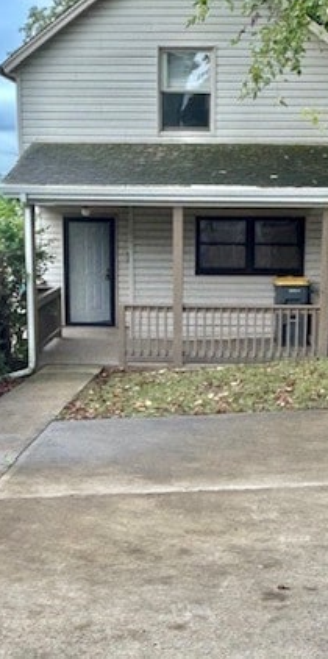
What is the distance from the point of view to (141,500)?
505 centimetres

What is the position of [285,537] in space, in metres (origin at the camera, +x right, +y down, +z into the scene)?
(0.74, 1.27, 4.24)

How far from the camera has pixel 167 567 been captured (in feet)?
12.8

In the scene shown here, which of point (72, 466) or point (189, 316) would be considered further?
point (189, 316)

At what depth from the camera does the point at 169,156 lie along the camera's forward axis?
11.8 m

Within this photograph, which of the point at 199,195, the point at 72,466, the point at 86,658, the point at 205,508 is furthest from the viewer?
the point at 199,195

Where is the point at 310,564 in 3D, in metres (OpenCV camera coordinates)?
(0.82, 1.30, 3.86)

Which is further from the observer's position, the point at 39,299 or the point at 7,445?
the point at 39,299

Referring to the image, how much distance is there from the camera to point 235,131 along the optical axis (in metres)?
12.2

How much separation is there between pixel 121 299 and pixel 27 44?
5020 millimetres

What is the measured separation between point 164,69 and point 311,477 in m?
9.13

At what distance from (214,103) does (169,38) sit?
57.1 inches

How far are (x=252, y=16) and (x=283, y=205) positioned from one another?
3.91 metres

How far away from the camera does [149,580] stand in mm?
3768

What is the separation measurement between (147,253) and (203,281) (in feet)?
4.02

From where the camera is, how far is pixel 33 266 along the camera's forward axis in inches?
427

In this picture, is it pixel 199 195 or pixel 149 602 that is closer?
pixel 149 602

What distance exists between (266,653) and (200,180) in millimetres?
8592

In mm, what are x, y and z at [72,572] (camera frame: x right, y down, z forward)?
(-501, 1333, 3899)

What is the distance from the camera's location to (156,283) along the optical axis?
42.9 feet

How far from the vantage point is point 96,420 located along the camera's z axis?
7723mm

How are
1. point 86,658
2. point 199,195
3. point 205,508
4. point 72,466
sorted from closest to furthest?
point 86,658, point 205,508, point 72,466, point 199,195

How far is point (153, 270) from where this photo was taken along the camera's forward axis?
42.8ft
